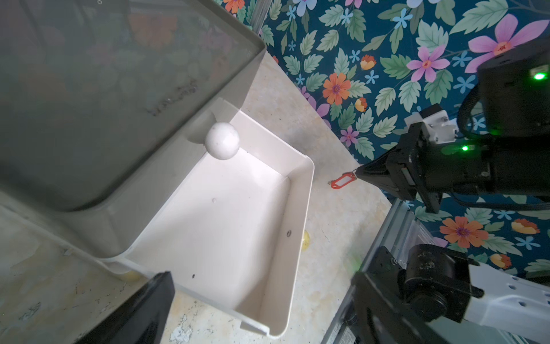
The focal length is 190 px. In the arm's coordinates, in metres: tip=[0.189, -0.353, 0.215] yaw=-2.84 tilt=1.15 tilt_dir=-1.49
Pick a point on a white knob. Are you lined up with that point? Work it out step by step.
White knob: pixel (222, 139)
Spot straight below the gripper: (196, 306)
Error right in the image ≈ -0.031 m (measured parallel to the ground, though from here the point appears right of the landing spot)
Error up in the image ≈ 0.089 m
Image right, in the arm's axes = (cos(yaw), sin(yaw)) = (cos(-2.84), sin(-2.84)) = (-0.955, -0.297)
Image up, in the arm's axes = (-sin(yaw), cos(yaw)) = (0.297, -0.955)
Move = error right * image right + error up * image up = -0.031 * (-0.955, -0.297) + 0.089 * (0.297, -0.955) = (0.056, -0.076) m
Target = tip + move = (0.189, -0.353) + (0.056, -0.076) = (0.245, -0.429) m
Distance to move = sqrt(0.056^2 + (-0.076)^2) = 0.094 m
Lined up (within 0.02 m)? 0.094 >= 0.02, so no
